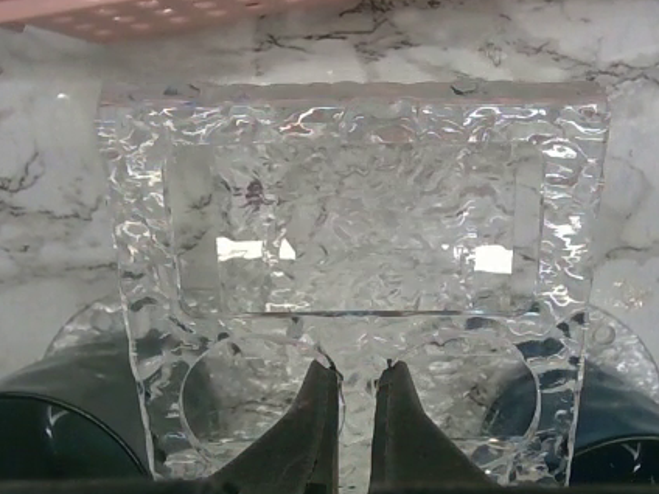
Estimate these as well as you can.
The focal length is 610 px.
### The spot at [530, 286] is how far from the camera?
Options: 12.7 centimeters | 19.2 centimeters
12.7 centimeters

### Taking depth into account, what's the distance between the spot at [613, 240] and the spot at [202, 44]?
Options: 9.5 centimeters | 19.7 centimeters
19.7 centimeters

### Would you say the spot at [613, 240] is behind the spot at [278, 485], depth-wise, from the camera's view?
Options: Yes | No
Yes

